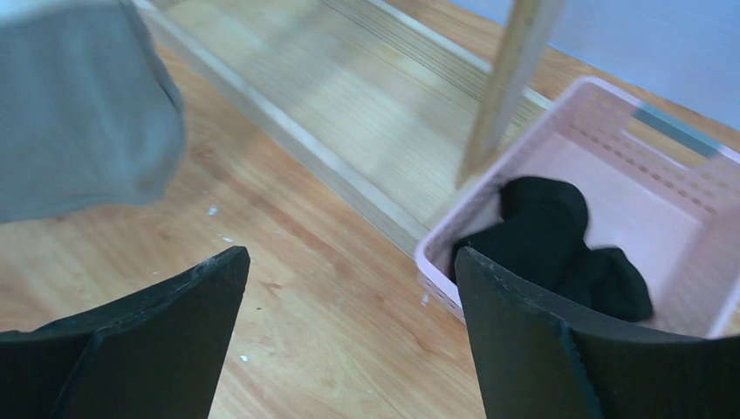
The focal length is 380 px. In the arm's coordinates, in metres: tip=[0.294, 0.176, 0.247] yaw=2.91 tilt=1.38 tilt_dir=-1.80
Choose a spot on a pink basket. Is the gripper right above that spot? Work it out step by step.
Pink basket: pixel (663, 148)
Where the gripper would land: (362, 349)
Offset right in the image ≈ 0.314 m
Offset up in the image ≈ 0.188 m
Image right, in the arm's axes = (cos(yaw), sin(yaw)) = (cos(2.91), sin(2.91)) = (-0.973, 0.230)
Image up, in the arm's axes = (-sin(yaw), cos(yaw)) = (-0.230, -0.973)
Move = offset right × image right + offset up × image up = 0.314 × (-0.973, 0.230) + 0.188 × (-0.230, -0.973) = (-0.349, -0.111) m
Target = tip + move = (0.294, 0.176) + (-0.349, -0.111) = (-0.055, 0.065) m
Length of the move = √((-0.349)² + (-0.111)²) = 0.366 m
Lined up (within 0.02 m)? 0.366 ≥ 0.02, so no
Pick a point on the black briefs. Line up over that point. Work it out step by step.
Black briefs: pixel (558, 240)
Where the gripper would land: (362, 349)
Offset right in the image ≈ 0.175 m
Offset up in the image ≈ 0.081 m
Image right, in the arm's axes = (cos(yaw), sin(yaw)) = (cos(2.91), sin(2.91)) = (-0.973, 0.230)
Image up, in the arm's axes = (-sin(yaw), cos(yaw)) = (-0.230, -0.973)
Move = offset right × image right + offset up × image up = 0.175 × (-0.973, 0.230) + 0.081 × (-0.230, -0.973) = (-0.189, -0.039) m
Target = tip + move = (0.294, 0.176) + (-0.189, -0.039) = (0.105, 0.137) m
Length of the move = √((-0.189)² + (-0.039)²) = 0.193 m
Lined up before moving (within 0.02 m)? 0.193 ≥ 0.02, so no
